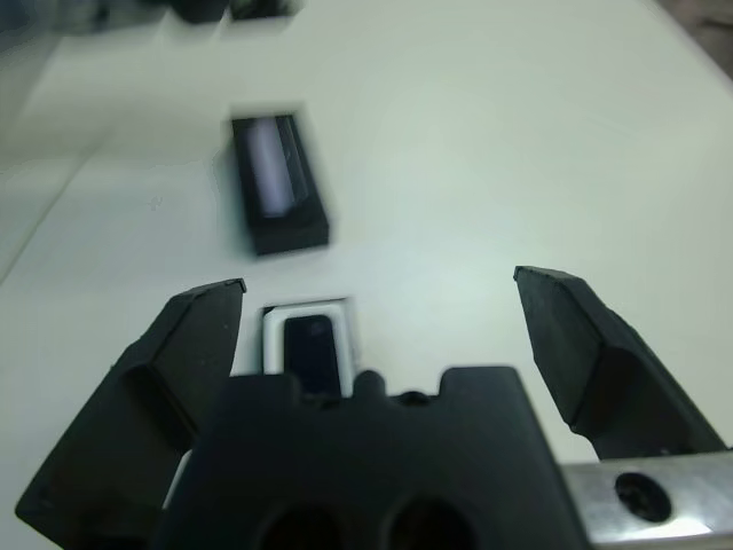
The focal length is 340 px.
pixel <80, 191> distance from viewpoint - 0.224 meters
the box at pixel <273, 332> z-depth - 0.173 meters
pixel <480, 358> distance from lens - 0.204 meters
